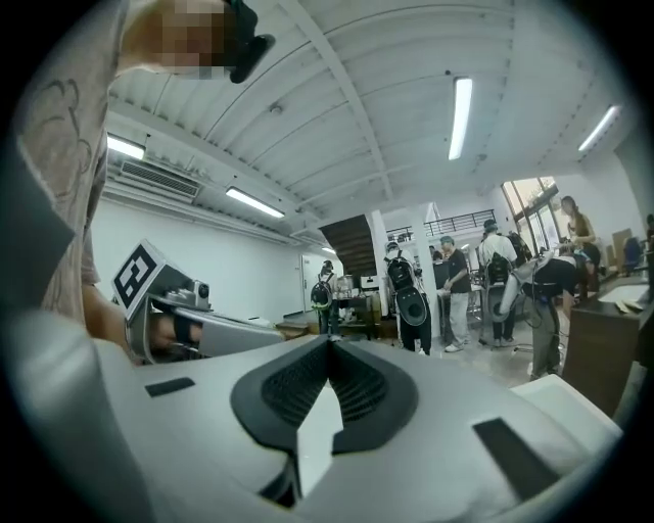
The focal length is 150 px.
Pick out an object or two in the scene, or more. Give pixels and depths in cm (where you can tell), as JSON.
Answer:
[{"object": "long vent", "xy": [153, 181]}, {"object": "plain white wall", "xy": [245, 291], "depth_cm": 341.3}]

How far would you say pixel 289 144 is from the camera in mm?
1671

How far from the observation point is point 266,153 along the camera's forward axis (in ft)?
5.761

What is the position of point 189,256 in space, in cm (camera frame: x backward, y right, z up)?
(-242.4, -267.6, 4.9)

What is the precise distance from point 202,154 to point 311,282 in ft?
15.658

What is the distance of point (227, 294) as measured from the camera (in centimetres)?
300.5

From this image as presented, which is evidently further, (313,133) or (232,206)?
(232,206)

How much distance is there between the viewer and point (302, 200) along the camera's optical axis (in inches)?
117.73

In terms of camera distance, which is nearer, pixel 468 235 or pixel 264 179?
pixel 264 179

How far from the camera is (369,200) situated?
120.02 inches

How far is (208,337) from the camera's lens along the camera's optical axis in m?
0.109

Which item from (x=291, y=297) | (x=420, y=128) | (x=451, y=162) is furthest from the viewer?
(x=291, y=297)

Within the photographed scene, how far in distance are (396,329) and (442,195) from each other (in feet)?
8.822

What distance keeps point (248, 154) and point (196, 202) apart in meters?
1.759

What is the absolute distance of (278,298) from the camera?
13.921 feet

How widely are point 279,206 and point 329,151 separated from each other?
1.700m

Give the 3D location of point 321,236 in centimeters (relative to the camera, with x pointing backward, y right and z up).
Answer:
(-500.4, -18.6, 75.2)

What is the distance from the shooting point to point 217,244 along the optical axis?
2953mm
